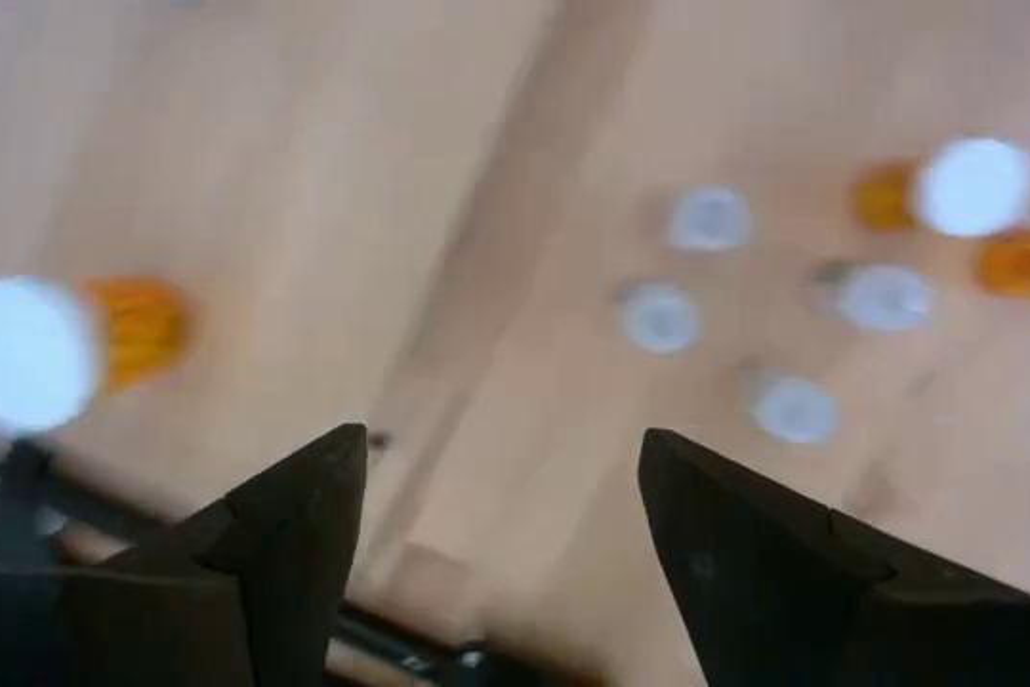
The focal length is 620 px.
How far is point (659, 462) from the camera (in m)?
0.096
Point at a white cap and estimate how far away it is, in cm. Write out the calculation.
Position in the image: (18, 352)
Endpoints: (18, 277), (18, 432)
Size in pixels = 432 − 277 = 155 px
True size ≈ 4.5 cm
Depth = focal length × true size / size in pixels = 620 × 4.5 / 155 = 18.0 cm
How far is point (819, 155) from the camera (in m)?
0.355
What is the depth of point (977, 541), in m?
0.375
